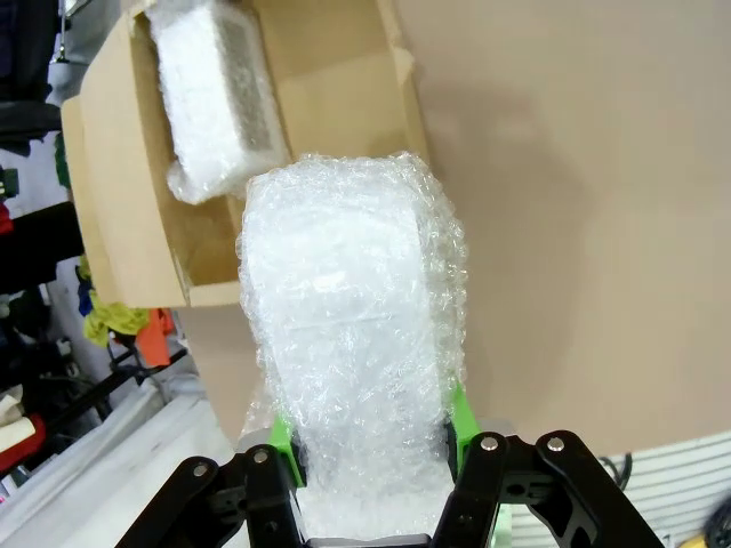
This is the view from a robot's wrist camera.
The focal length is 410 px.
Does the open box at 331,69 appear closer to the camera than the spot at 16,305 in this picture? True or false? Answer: True.
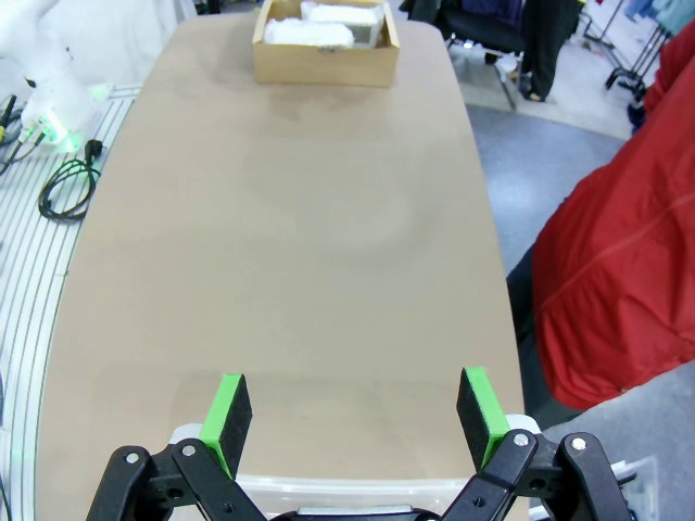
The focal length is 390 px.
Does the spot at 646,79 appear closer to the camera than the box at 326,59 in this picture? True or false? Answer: False.
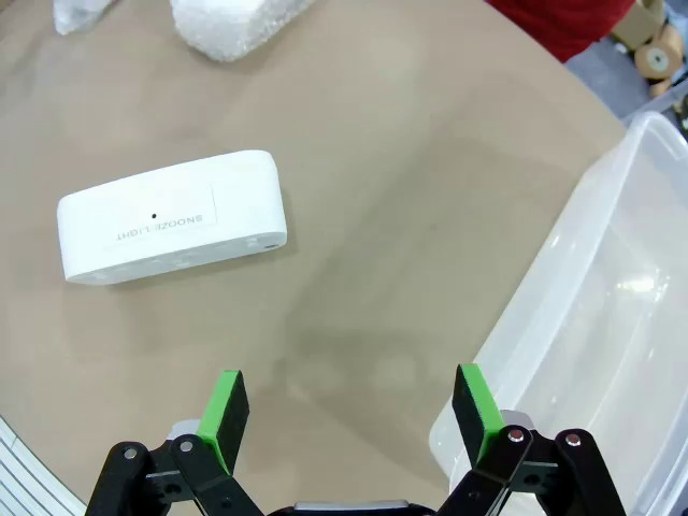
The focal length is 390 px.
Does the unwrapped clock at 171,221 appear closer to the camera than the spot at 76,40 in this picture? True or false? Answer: True.
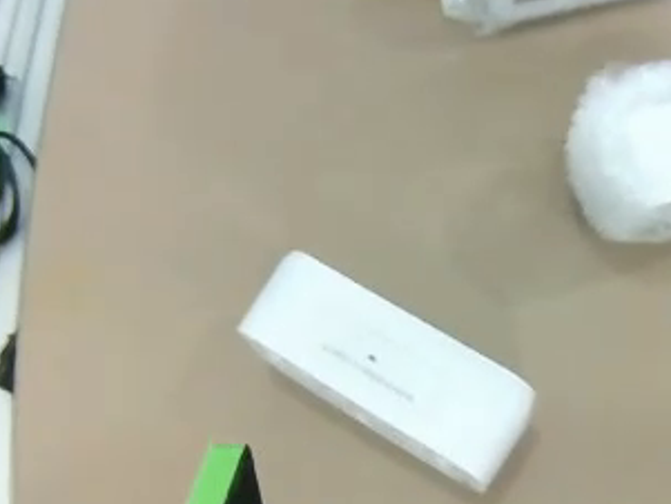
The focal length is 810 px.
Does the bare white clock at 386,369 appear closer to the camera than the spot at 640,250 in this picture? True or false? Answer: True.
